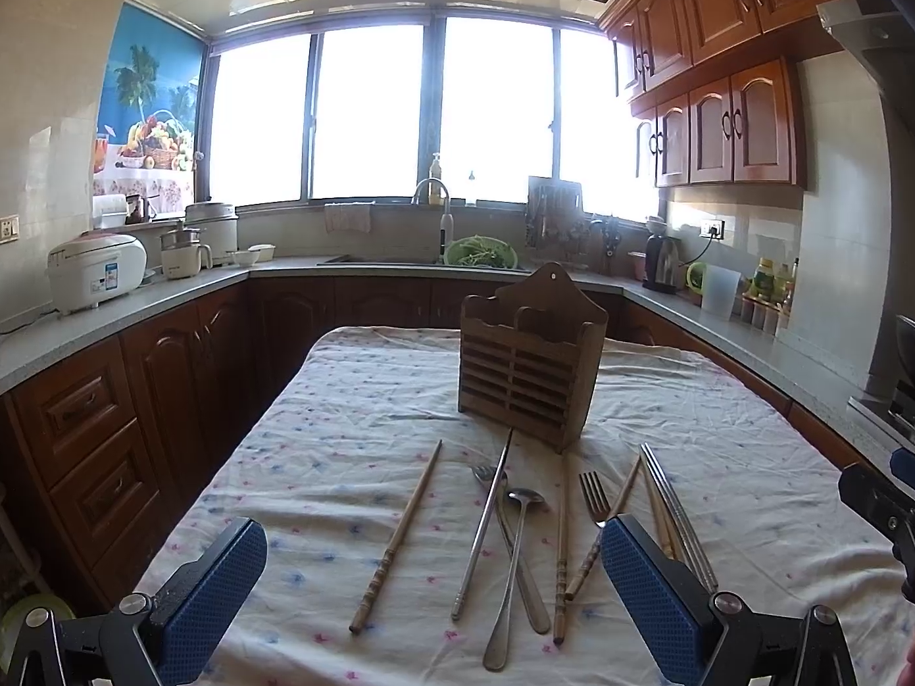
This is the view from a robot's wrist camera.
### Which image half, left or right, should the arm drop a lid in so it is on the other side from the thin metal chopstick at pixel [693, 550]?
left

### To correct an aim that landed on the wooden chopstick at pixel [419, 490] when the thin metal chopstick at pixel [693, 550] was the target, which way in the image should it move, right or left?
right

